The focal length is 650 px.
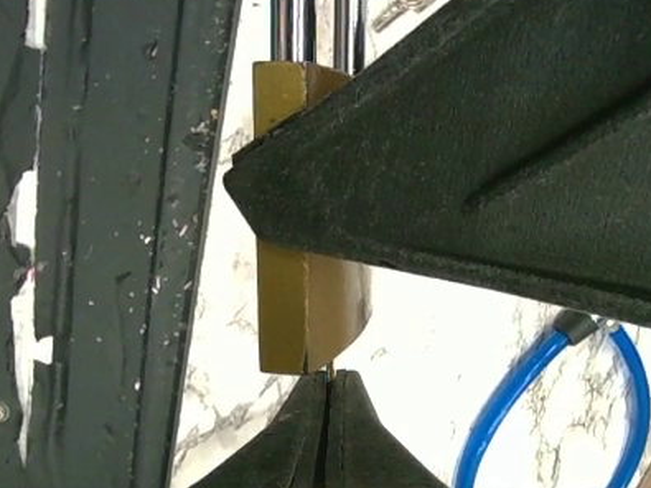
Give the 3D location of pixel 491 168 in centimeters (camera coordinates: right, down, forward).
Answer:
(2.3, -1.0, 8.8)

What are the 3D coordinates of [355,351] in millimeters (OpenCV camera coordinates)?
(20, 71, 418)

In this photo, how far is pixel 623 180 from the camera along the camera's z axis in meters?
0.083

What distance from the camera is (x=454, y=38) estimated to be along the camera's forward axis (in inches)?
3.33

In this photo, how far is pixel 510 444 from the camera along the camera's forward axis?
48.4cm

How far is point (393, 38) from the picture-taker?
1.206ft

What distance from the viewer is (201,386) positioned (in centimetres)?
39.2

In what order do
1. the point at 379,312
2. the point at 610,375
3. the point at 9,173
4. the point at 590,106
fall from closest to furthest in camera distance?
the point at 590,106, the point at 9,173, the point at 379,312, the point at 610,375

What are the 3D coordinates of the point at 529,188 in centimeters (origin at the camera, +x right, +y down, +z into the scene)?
(2.8, -0.7, 8.7)

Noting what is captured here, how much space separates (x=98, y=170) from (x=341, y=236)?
27.6cm

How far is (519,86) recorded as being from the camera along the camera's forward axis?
0.085 meters

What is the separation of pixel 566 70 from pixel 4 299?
33.1cm

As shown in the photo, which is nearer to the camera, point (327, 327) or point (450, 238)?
point (450, 238)

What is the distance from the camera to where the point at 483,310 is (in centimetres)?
44.0

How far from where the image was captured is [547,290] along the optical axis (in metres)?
0.086

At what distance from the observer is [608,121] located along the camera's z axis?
0.264 feet

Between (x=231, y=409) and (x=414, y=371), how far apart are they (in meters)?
0.126

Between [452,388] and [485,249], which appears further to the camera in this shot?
[452,388]

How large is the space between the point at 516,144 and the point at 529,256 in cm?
1.5

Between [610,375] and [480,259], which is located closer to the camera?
[480,259]

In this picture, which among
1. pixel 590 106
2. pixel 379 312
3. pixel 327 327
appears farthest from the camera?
pixel 379 312

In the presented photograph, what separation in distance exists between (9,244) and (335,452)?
294 mm

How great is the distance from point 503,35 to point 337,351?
0.061 meters
